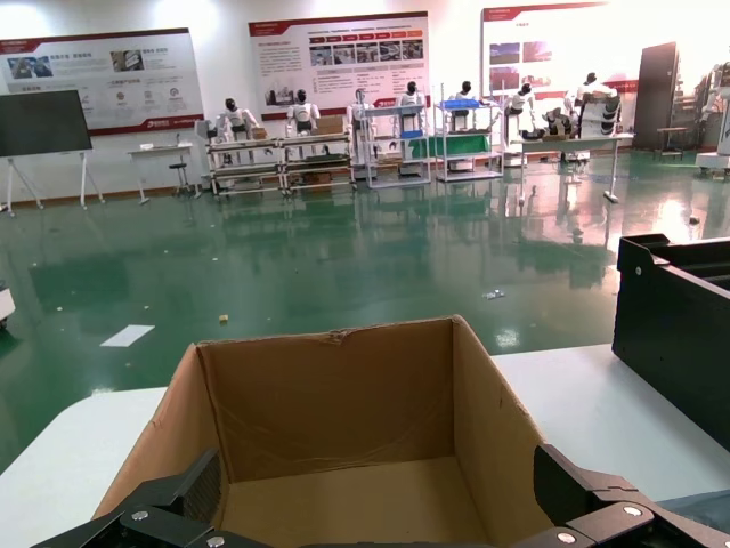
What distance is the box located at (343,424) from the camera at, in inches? That's 17.1 inches.
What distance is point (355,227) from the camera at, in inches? That's 192.0 inches.
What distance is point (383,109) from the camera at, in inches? That's 248.2 inches.
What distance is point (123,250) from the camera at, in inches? That's 183.7 inches.
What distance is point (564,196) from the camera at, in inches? That's 207.9 inches.
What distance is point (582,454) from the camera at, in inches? That's 17.5 inches.
